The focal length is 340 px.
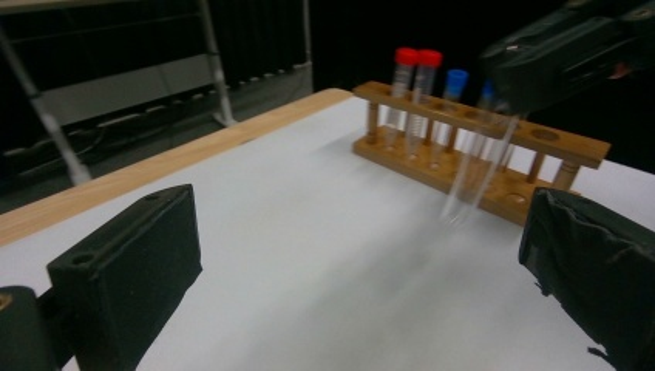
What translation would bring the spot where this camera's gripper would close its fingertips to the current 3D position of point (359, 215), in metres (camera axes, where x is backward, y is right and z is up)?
(-0.223, 0.022, -0.022)

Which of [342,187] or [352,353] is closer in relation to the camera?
[352,353]

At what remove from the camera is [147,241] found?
6.6 centimetres

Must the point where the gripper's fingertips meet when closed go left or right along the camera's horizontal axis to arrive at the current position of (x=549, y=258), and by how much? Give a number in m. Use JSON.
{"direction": "right", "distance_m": 0.042}

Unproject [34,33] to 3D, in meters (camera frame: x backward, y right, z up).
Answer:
(-1.393, -1.225, 0.641)

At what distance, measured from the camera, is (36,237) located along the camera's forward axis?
323 mm

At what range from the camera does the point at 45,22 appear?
1.403 m

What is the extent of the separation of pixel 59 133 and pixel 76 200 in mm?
1280

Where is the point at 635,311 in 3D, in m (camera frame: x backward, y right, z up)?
(-0.059, 0.054, -0.022)

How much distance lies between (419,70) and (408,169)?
10.7 cm

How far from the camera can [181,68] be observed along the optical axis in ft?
5.336

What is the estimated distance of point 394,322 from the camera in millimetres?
243

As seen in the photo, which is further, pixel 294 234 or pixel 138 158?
pixel 138 158

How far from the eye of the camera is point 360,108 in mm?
539

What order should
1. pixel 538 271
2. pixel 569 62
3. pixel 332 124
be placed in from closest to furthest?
pixel 538 271
pixel 569 62
pixel 332 124

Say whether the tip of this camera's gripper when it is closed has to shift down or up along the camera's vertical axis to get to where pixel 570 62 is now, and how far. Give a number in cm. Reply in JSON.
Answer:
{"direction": "up", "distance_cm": 5.5}

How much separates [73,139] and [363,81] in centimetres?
156.2

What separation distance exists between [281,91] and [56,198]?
2.011 m

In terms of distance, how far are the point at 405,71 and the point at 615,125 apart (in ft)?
2.220

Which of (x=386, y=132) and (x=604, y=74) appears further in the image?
(x=386, y=132)

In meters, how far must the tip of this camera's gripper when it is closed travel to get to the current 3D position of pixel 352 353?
0.153

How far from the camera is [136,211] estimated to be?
2.81 inches

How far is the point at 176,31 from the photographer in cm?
176.8

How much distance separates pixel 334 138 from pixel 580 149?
27.8 cm

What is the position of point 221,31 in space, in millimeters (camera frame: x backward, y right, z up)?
(-2093, -666, 971)

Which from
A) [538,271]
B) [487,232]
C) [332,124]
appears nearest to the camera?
[538,271]

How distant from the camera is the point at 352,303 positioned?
0.841 ft
